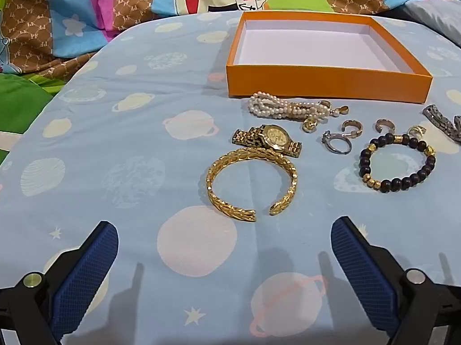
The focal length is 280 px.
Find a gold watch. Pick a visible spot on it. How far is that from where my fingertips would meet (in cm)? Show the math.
Where the fingertips would meet: at (221, 213), depth ≈ 13.1 cm
Gold watch: at (273, 136), depth ≈ 19.9 cm
Ahead = object depth - fingertip depth = 19.9 - 13.1 = 6.8 cm
Right of the fingertips ≈ 3.7 cm
Down from the fingertips ≈ -3.8 cm
Distance = sqrt(ahead^2 + right^2 + down^2) = sqrt(6.8^2 + 3.7^2 + (-3.8)^2) = 8.6 cm
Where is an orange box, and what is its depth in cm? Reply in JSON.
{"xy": [290, 54], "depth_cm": 32.8}
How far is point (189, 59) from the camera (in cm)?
34.3
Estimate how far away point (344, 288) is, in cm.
11.8
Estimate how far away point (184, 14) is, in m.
0.566
